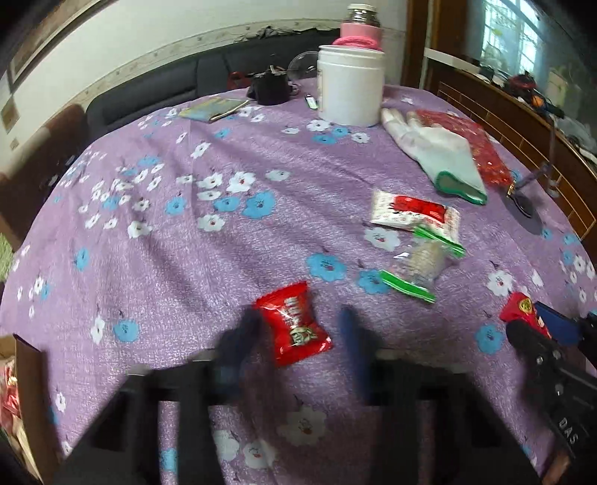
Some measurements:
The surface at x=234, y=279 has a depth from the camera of 13.9 cm.
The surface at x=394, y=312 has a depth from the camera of 12.5 cm.
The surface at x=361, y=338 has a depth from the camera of 9.2 cm.
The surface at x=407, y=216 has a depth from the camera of 14.9 cm.
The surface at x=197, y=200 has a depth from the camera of 18.1 cm.
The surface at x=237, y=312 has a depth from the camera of 12.7 cm.
